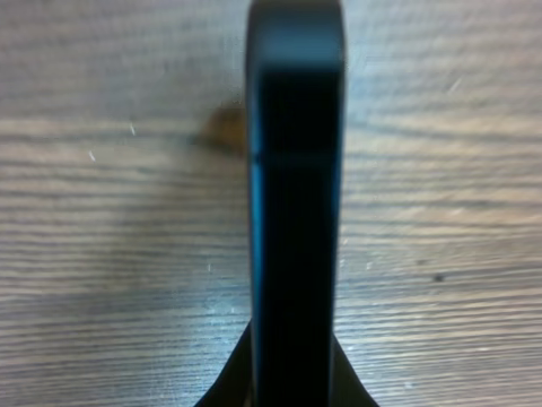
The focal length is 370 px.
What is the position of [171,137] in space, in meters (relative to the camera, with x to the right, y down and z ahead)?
(-0.040, -0.027, 0.150)

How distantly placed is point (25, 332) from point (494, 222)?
0.708 ft

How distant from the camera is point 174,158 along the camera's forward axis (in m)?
0.152

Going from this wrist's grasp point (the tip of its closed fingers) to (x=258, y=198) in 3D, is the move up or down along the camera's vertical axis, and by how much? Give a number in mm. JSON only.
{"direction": "up", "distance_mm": 35}

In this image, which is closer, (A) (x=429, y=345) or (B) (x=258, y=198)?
(B) (x=258, y=198)

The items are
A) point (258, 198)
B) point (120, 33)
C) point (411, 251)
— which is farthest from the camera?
point (411, 251)

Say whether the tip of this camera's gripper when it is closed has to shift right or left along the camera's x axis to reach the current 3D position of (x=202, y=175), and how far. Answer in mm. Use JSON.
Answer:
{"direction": "left", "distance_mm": 33}

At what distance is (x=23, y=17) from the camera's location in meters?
0.139

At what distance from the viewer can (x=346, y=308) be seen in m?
0.170

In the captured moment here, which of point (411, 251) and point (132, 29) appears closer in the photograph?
point (132, 29)

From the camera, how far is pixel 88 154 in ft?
0.492

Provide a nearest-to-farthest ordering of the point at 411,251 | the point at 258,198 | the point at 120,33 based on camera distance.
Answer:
the point at 258,198
the point at 120,33
the point at 411,251

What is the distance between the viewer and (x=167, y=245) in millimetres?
159

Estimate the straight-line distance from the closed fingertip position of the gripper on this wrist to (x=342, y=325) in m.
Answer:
0.085

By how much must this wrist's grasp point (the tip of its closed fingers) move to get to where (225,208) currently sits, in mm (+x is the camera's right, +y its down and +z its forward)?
(-25, -32, 62)

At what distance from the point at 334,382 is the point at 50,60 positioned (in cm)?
15.0

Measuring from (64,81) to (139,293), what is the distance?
9.0 cm

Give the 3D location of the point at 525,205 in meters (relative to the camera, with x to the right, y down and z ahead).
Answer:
(0.120, 0.001, 0.164)

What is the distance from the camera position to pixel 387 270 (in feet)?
0.549

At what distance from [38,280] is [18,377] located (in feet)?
0.154

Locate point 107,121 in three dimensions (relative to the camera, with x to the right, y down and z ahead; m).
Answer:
(-0.064, -0.032, 0.148)

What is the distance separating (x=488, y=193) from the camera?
6.39 inches

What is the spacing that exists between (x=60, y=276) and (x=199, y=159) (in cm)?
7.7

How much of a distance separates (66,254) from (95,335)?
38 mm

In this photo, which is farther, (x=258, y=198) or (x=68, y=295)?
(x=68, y=295)

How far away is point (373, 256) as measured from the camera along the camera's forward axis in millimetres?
165

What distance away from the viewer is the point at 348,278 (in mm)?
167
